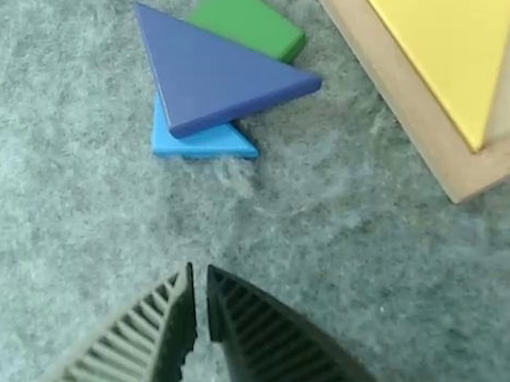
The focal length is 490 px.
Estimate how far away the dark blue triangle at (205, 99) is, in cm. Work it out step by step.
Actual span ≈ 2.9 cm
Opposite edges: (191, 134), (229, 41)
Span in the image = √((229 - 191)² + (134 - 41)²) = 100 px
Depth = focal length · actual span / span in the image = 490 · 2.9 / 100 = 14.2 cm
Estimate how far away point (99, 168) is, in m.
0.165
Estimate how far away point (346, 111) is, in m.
0.152
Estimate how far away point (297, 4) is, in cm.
16.2
